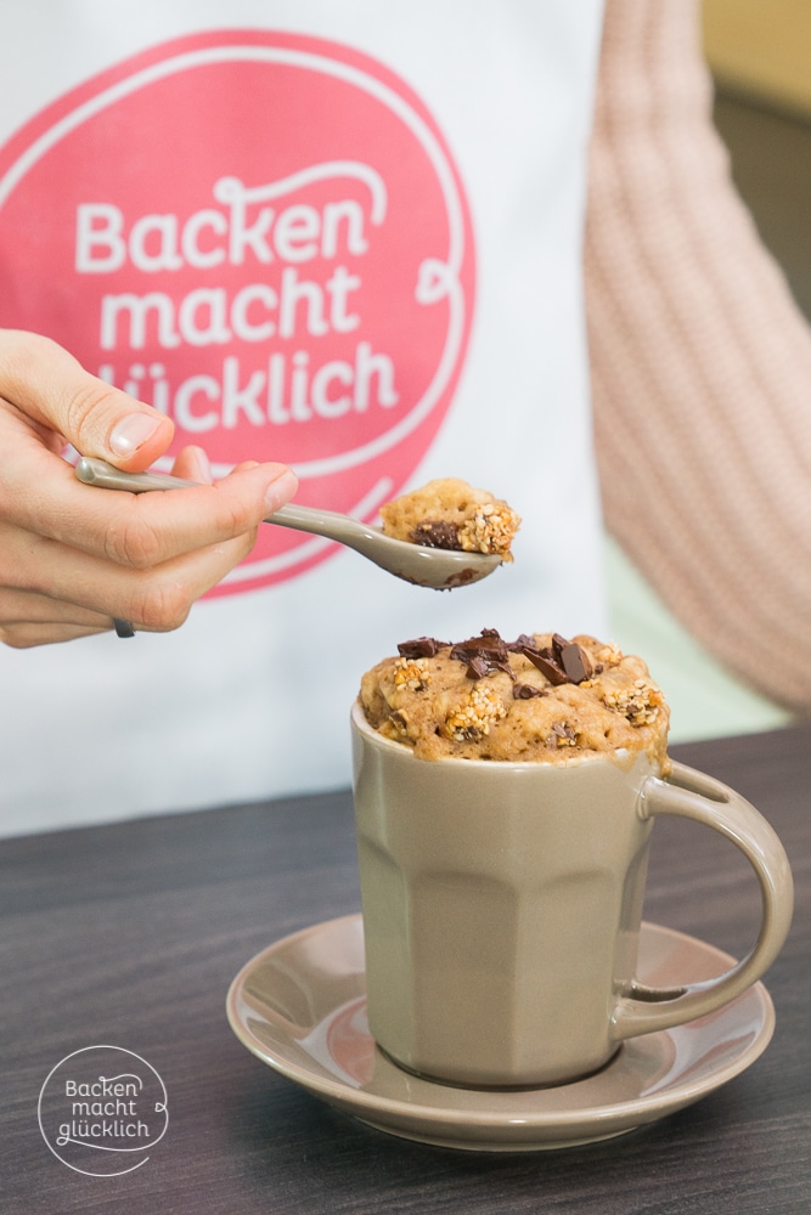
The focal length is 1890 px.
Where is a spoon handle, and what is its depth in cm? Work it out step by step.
Pixel: (175, 482)
Opposite edges: (75, 468), (362, 531)
Apparent size = √((362 − 75)² + (531 − 468)²) = 294 px
Actual size ≈ 8.7 cm
Distance from the camera = focal length × actual size / apparent size = 1890 × 8.7 / 294 = 55.9 cm
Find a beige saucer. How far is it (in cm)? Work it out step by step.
Pixel: (393, 1100)
Opposite edges: (232, 1027), (748, 1066)
Apparent size = √((748 − 232)² + (1066 − 1027)²) = 517 px
Actual size ≈ 14.3 cm
Distance from the camera = focal length × actual size / apparent size = 1890 × 14.3 / 517 = 52.3 cm
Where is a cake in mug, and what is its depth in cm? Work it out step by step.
Pixel: (516, 699)
Opposite edges: (360, 691), (666, 706)
Apparent size = √((666 − 360)² + (706 − 691)²) = 306 px
Actual size ≈ 8.3 cm
Distance from the camera = focal length × actual size / apparent size = 1890 × 8.3 / 306 = 51.3 cm
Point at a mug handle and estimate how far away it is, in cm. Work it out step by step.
Pixel: (773, 897)
Opposite edges: (691, 1018), (732, 790)
Apparent size = √((732 − 691)² + (1018 − 790)²) = 232 px
Actual size ≈ 6.2 cm
Distance from the camera = focal length × actual size / apparent size = 1890 × 6.2 / 232 = 50.5 cm
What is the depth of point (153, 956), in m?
0.606
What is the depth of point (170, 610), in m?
0.597
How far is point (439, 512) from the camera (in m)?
0.568
